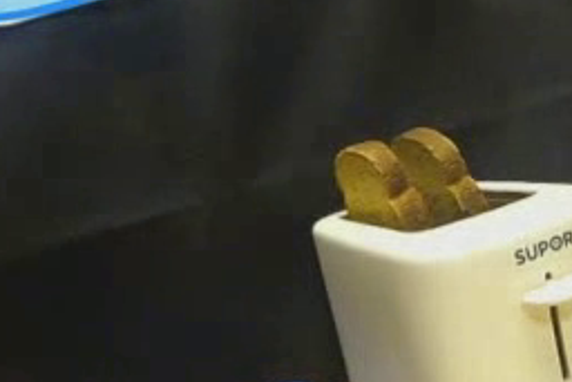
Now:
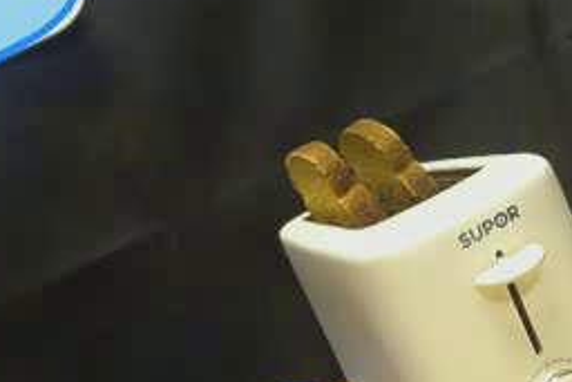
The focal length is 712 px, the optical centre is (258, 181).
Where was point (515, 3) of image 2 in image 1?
out of view
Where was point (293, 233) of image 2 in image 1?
[330, 228]
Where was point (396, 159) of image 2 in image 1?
[452, 171]
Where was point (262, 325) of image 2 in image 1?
[274, 316]
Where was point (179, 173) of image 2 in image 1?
[222, 151]
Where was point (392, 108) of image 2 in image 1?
[442, 123]
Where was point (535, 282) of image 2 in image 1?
out of view
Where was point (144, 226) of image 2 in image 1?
[175, 199]
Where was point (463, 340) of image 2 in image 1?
[496, 356]
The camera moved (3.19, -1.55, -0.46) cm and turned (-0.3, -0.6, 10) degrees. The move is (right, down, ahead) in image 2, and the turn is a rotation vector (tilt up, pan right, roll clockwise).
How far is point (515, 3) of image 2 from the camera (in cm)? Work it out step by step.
Match in image 1: out of view, so can't triangulate
Estimated depth ≈ 56.5 cm
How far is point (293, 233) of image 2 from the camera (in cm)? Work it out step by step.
Match in image 1: (330, 228)
Lens distortion: too large to triangulate
Estimated depth ≈ 45.2 cm
